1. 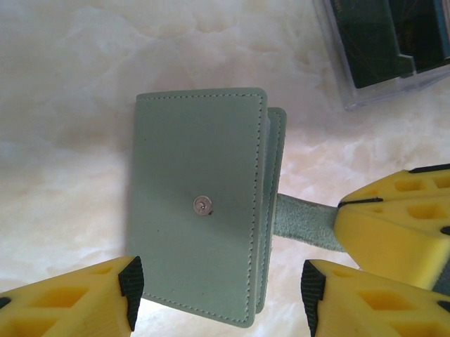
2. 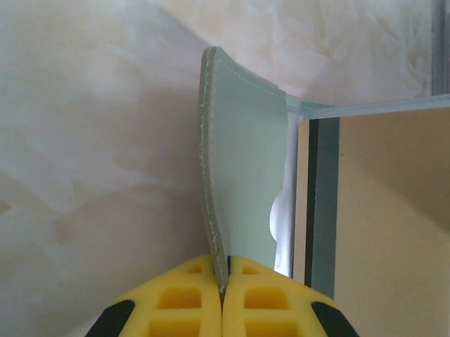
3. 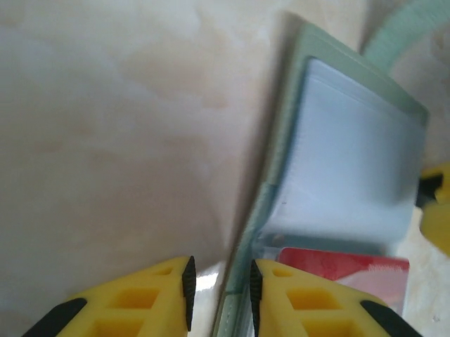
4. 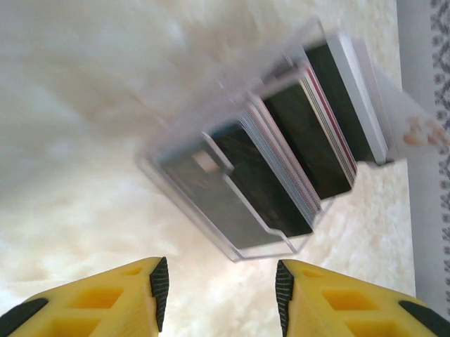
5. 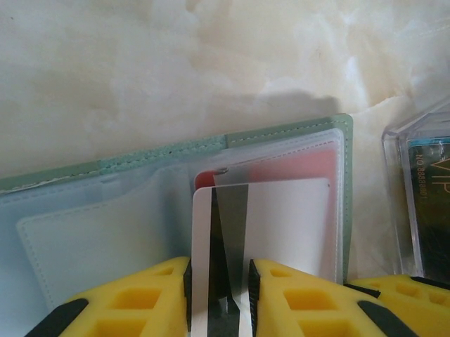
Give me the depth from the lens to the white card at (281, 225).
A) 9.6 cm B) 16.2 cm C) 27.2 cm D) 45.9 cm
A
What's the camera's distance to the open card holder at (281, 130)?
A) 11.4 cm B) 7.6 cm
A
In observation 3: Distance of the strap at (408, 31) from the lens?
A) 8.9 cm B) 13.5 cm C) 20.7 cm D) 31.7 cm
B
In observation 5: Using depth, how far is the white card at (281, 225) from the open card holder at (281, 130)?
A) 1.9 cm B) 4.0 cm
B
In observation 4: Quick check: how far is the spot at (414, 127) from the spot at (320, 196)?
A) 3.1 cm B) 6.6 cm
B
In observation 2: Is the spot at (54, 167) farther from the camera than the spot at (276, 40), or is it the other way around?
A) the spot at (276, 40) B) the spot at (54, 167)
A
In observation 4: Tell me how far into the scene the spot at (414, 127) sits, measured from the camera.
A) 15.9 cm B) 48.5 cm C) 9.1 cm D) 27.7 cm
A
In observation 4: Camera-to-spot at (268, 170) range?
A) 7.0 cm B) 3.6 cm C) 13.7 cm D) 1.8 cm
C
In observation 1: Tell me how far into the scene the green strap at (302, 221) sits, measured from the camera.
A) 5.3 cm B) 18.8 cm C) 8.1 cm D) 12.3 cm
D
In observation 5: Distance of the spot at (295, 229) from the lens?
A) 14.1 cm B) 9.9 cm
B
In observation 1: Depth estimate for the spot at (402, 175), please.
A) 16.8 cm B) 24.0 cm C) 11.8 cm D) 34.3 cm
C
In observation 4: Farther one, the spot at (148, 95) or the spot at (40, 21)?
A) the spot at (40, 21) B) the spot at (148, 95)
B
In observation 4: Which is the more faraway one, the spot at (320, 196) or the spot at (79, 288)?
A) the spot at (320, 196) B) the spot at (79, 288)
A
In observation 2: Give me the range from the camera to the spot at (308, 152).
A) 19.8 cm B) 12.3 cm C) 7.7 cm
B
